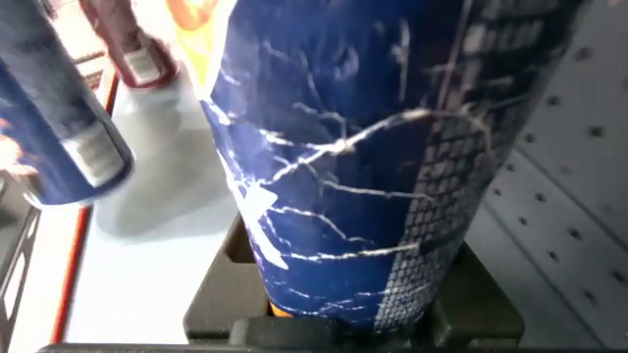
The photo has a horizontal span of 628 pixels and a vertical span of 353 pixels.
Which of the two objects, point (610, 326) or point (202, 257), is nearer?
point (610, 326)

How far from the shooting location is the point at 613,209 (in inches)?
6.07

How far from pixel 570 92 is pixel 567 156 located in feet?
0.11

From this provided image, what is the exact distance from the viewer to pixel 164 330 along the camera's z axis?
0.661ft

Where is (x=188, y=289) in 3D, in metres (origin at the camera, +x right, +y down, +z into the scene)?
(-0.083, 0.077, 0.215)

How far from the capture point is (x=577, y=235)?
17.8 centimetres

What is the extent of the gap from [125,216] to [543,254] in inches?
11.85

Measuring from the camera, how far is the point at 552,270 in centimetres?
19.4

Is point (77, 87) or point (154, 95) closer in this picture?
point (77, 87)

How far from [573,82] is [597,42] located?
0.066 feet

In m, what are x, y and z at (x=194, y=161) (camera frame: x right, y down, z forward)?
(-0.107, -0.013, 0.290)

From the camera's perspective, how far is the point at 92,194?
199mm

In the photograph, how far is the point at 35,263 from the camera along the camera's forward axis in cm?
23.4

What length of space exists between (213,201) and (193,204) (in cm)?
1.6

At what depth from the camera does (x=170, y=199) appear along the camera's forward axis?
26.4cm

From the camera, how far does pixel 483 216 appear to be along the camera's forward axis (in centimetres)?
23.9

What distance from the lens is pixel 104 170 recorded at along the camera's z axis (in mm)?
200

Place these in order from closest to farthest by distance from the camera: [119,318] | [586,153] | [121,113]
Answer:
[586,153], [119,318], [121,113]

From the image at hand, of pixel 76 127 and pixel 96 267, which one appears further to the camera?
pixel 96 267

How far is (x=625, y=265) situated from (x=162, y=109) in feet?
1.27

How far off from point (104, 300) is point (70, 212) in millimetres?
92

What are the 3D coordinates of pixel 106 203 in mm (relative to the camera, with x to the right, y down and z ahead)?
(-172, 23, 267)

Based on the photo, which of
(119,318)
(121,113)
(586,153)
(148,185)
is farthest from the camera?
(121,113)
